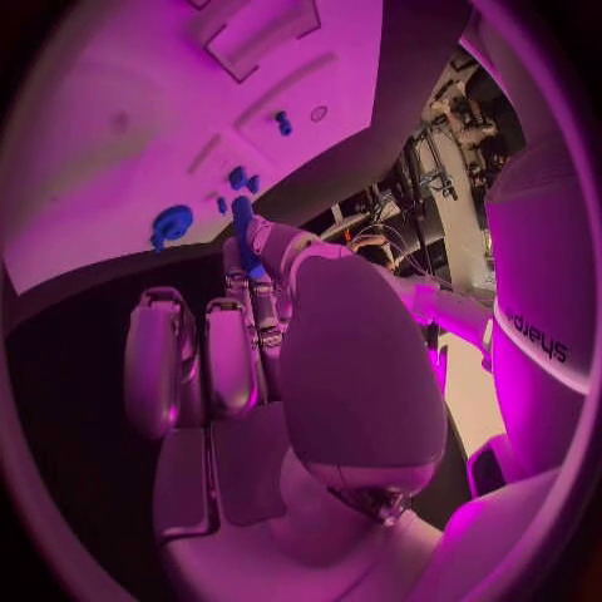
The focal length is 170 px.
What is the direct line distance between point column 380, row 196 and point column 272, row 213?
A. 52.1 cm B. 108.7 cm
B. 108.7 cm
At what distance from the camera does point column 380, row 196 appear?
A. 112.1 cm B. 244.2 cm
A. 112.1 cm
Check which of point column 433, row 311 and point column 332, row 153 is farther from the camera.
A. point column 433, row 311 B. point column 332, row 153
A. point column 433, row 311
